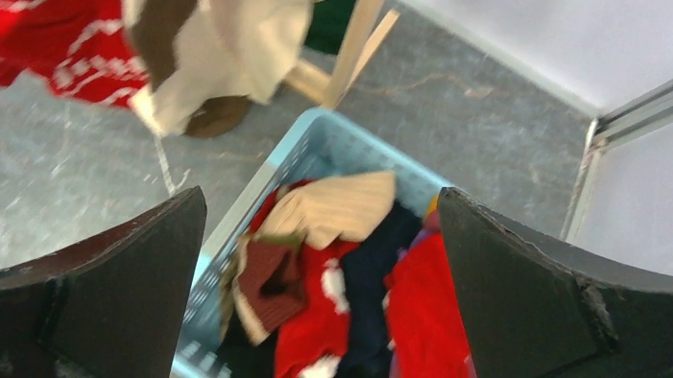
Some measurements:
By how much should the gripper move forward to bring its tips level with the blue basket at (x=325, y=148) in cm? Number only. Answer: 16.0
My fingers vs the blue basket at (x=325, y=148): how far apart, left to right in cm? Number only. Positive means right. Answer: +0.2
